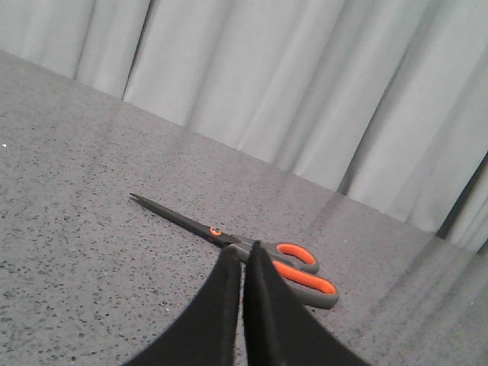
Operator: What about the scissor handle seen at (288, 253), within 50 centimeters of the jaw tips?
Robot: yes
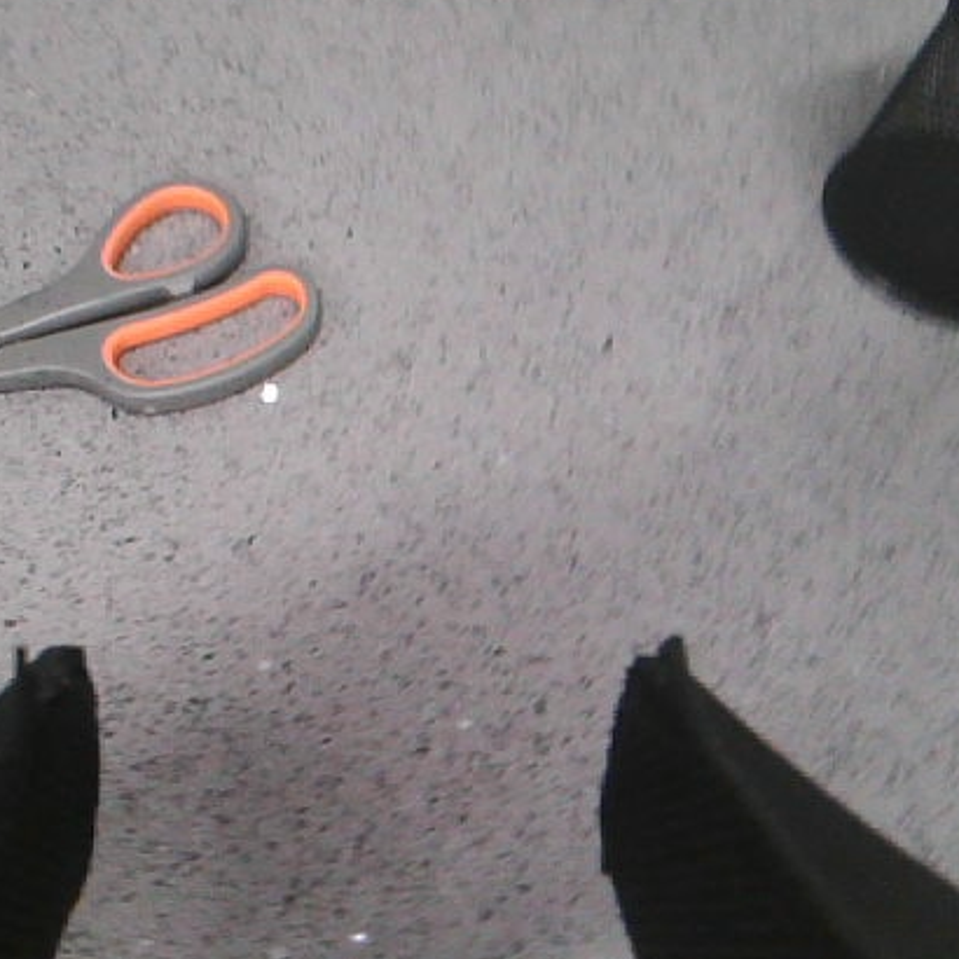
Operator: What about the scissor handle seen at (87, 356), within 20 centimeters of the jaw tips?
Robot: no
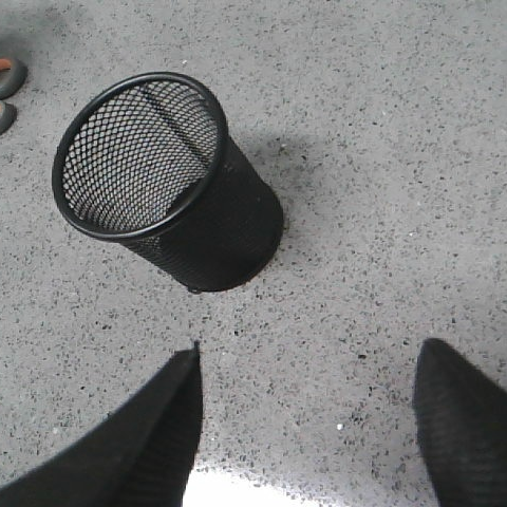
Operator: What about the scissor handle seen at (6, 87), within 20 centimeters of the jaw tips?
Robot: no
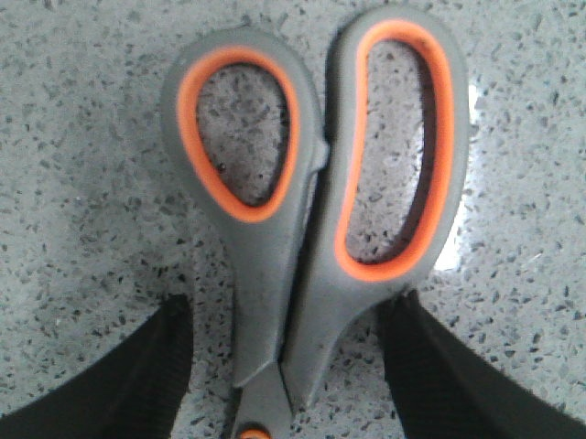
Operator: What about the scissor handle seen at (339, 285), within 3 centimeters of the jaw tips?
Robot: yes
